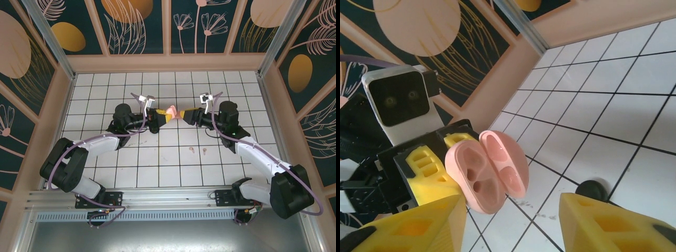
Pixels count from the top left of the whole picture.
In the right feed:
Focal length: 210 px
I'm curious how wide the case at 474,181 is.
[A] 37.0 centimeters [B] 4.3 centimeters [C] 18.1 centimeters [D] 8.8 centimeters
B
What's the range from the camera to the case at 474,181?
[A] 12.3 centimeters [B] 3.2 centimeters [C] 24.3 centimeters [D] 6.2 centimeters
A
